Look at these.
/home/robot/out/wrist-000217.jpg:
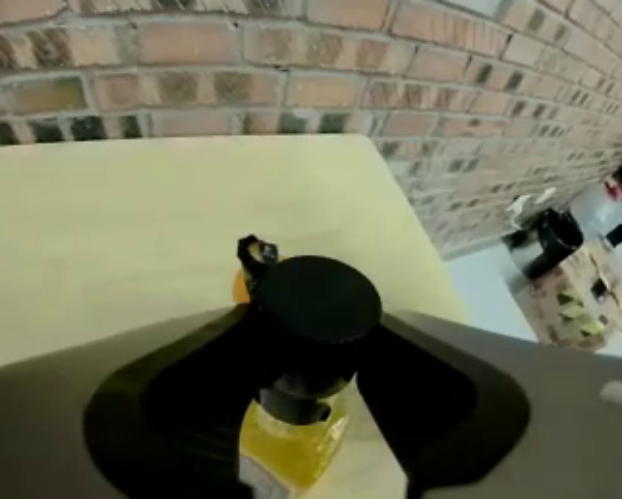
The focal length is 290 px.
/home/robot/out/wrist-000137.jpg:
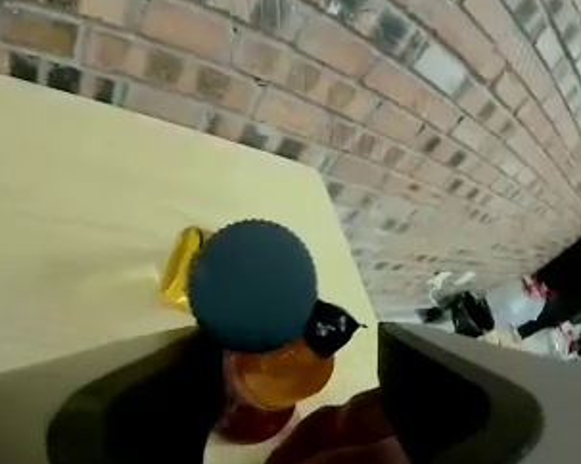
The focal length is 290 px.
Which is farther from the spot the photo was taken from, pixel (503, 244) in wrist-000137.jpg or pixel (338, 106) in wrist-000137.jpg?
pixel (503, 244) in wrist-000137.jpg

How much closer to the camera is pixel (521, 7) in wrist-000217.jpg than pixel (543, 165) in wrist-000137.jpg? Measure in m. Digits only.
0.390

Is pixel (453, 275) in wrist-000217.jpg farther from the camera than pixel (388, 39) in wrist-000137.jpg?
yes

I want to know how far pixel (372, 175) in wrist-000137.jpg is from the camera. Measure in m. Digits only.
0.569

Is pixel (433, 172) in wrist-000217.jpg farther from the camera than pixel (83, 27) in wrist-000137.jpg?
yes

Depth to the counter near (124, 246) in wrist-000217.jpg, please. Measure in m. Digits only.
0.272

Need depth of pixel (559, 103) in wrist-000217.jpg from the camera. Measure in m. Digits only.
0.551

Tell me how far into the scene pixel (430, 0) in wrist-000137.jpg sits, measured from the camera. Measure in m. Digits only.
0.299

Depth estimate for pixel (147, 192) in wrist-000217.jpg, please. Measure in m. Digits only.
0.307

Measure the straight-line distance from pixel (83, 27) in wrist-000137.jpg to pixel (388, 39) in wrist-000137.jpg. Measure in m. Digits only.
0.407

